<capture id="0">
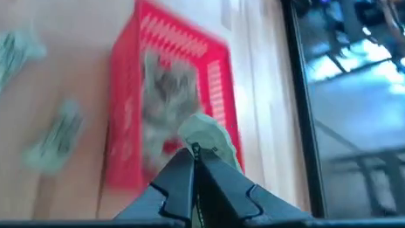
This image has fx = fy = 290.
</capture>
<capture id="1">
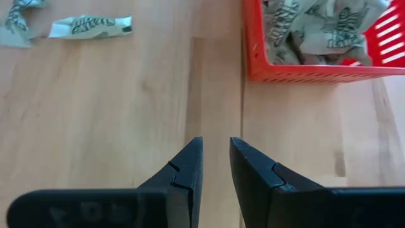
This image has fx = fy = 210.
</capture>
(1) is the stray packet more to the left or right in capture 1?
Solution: Left.
